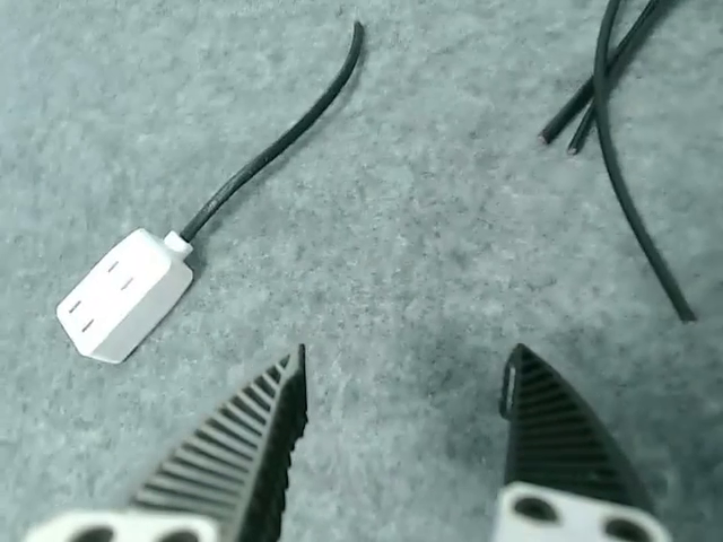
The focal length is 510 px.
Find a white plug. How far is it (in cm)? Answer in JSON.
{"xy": [131, 288], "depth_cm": 19.5}
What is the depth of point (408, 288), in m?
0.178
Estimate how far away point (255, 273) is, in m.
0.200
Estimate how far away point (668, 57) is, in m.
0.179
